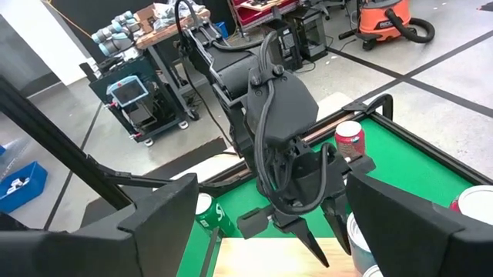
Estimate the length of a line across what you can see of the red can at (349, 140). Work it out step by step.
Actual span ≈ 6.3 cm
Edge pixels: (336, 140), (364, 140)
Span in pixels = 364 - 336 = 28 px
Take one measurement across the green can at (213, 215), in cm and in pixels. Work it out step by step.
Actual span ≈ 5.9 cm
Edge pixels: (200, 225), (222, 209)
Span in pixels = sqrt((222 - 200)^2 + (225 - 209)^2) = 27 px
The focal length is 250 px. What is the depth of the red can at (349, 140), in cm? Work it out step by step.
Depth = focal length * actual span / span in pixels = 250 * 6.3 / 28 = 56.2 cm
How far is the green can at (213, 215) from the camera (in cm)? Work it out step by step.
Depth = focal length * actual span / span in pixels = 250 * 5.9 / 27 = 54.6 cm
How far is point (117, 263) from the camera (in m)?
0.052
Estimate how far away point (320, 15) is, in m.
2.786
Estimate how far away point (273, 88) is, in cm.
23.4
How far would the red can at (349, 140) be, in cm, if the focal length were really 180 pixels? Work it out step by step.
Depth = focal length * actual span / span in pixels = 180 * 6.3 / 28 = 40.5 cm
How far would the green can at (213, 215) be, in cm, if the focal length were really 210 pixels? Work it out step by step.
Depth = focal length * actual span / span in pixels = 210 * 5.9 / 27 = 45.9 cm
